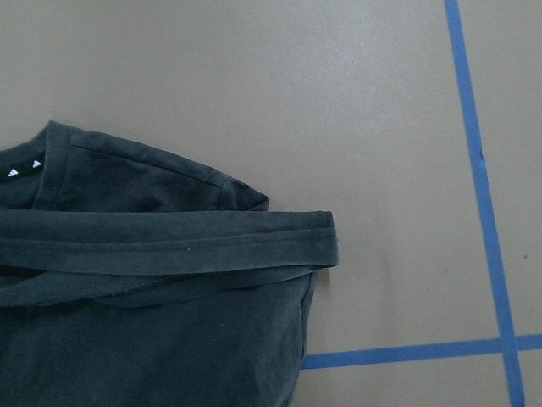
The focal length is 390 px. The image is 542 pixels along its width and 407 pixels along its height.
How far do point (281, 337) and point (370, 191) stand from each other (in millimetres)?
120

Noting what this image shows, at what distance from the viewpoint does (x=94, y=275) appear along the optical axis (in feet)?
0.89

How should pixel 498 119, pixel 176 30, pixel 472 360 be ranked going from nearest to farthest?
pixel 472 360
pixel 498 119
pixel 176 30

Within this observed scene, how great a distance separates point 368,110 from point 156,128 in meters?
0.16

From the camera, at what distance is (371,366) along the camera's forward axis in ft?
0.88

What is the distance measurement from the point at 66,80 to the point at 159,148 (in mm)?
97

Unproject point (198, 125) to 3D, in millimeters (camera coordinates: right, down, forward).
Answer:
(-57, -59, 301)

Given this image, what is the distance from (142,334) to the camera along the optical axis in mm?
271

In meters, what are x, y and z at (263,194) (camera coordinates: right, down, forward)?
(-0.006, -0.006, 0.287)

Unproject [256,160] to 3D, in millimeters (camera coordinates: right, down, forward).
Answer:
(-12, -31, 294)

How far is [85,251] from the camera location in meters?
0.27

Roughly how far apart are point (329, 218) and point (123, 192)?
15.6 cm

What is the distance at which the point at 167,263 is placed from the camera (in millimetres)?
266

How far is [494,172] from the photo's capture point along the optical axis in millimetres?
281

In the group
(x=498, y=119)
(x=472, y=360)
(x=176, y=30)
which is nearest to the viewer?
(x=472, y=360)

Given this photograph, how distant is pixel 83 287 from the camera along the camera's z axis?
26.9cm

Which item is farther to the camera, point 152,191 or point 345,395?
point 152,191

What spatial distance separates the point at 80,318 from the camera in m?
0.27

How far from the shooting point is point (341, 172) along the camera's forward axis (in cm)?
28.9

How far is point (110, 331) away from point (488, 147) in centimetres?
29.9

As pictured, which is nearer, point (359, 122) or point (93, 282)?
point (93, 282)

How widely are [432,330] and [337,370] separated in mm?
71
